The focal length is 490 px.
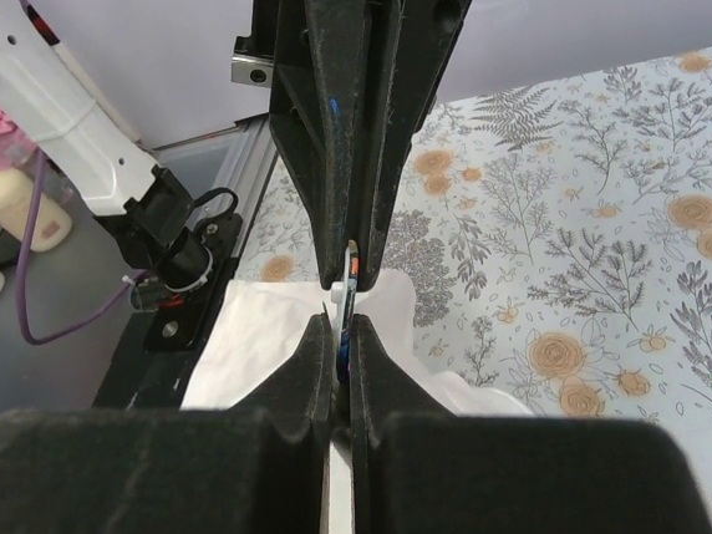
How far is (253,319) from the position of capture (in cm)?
51.2

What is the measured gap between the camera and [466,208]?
1.677 feet

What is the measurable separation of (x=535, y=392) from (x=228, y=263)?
1.227 feet

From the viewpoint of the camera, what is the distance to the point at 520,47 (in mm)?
627

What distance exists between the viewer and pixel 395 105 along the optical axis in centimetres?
13.5

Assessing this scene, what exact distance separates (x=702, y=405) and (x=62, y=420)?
39.6 cm

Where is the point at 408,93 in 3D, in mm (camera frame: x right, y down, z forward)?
(15, -48, 136)

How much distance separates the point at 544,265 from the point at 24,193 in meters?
0.701

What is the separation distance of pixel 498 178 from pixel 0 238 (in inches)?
30.98

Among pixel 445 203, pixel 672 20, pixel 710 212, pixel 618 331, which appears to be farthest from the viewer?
pixel 672 20

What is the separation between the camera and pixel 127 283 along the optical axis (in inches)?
24.56

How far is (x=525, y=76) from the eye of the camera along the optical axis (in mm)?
653

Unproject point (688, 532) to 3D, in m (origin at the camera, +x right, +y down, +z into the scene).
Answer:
(0.020, 0.016, 0.030)

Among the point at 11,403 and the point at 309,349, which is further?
the point at 11,403

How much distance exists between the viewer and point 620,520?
0.030m

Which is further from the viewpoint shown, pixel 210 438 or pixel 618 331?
pixel 618 331

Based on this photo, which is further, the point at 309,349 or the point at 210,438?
the point at 309,349

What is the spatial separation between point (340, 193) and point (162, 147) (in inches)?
31.84

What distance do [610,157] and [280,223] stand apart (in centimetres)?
36.9

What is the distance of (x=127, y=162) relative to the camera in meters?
0.451

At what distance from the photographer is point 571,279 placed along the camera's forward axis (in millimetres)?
419

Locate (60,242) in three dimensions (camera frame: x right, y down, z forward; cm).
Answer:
(-46.3, -3.9, 75.2)

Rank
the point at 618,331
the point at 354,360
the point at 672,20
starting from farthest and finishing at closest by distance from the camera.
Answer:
the point at 672,20 → the point at 618,331 → the point at 354,360
